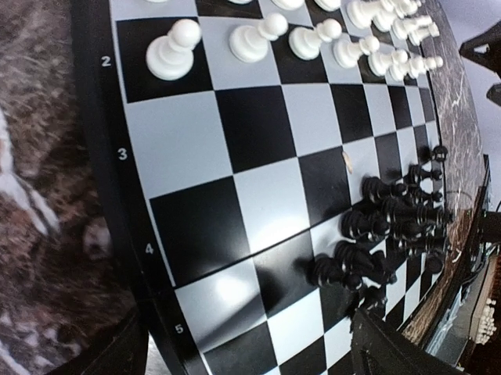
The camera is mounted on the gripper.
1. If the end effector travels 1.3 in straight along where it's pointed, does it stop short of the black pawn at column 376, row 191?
Yes
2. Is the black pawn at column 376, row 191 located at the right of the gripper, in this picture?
Yes
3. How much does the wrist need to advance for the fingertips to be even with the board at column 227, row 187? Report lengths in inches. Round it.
1 in
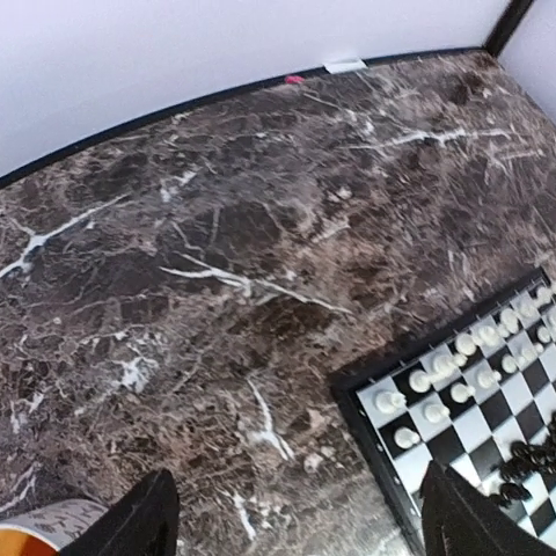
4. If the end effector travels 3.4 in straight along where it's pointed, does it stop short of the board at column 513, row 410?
Yes
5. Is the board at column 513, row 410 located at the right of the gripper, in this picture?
Yes
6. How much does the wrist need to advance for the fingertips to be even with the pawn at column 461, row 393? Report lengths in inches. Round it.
7 in
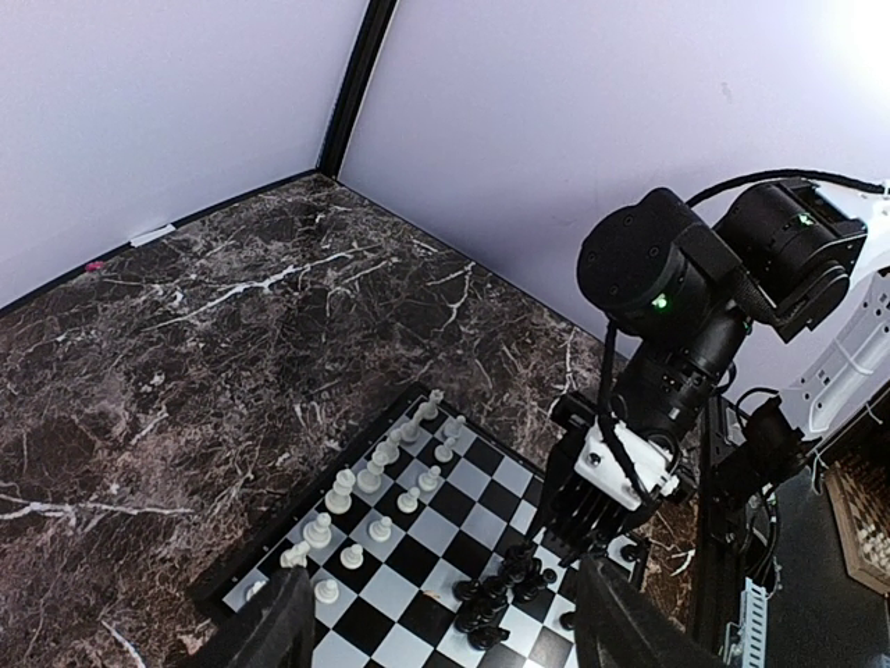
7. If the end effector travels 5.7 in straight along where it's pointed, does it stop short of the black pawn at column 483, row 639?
No
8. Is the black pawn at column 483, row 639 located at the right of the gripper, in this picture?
Yes
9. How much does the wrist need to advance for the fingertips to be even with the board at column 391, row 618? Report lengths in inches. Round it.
5 in
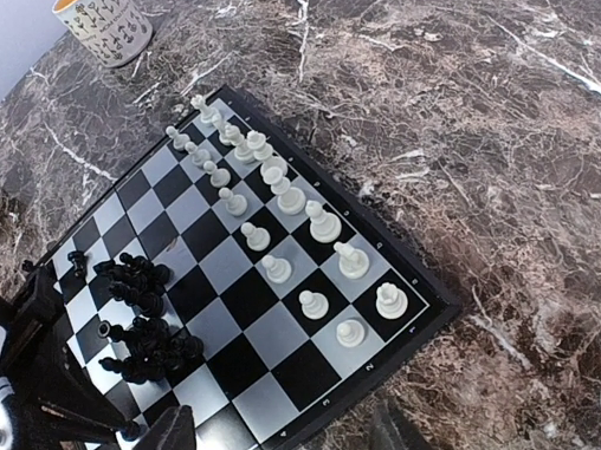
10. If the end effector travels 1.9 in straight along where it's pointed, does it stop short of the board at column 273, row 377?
Yes
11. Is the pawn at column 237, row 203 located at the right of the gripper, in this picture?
No
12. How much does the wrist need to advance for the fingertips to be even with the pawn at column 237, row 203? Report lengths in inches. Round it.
8 in
